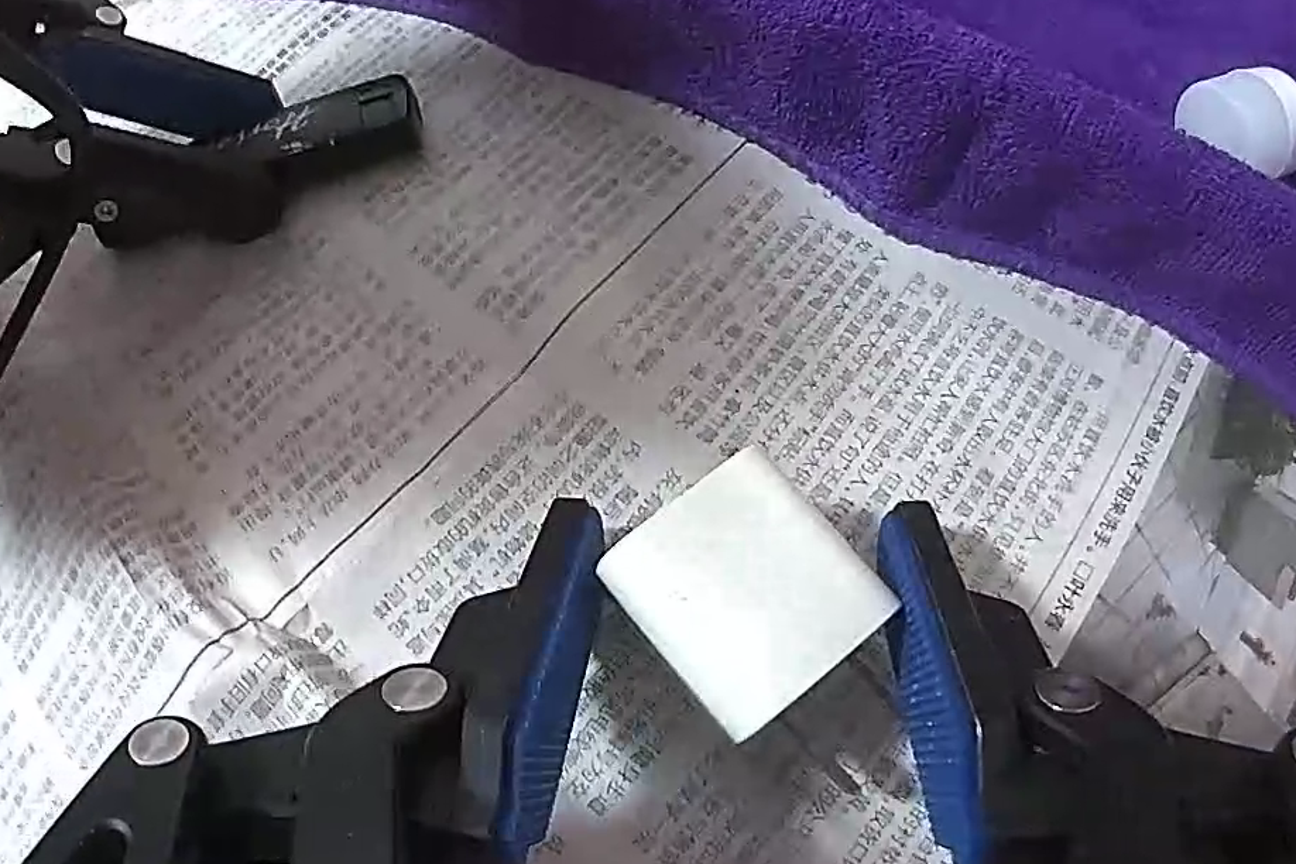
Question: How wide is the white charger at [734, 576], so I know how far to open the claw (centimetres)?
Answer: 2.5 centimetres

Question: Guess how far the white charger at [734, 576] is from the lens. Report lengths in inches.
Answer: 4.0 inches.

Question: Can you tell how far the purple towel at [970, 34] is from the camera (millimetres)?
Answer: Approximately 131 millimetres.

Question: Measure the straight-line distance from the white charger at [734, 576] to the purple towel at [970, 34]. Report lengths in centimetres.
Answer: They're about 9.0 centimetres apart.

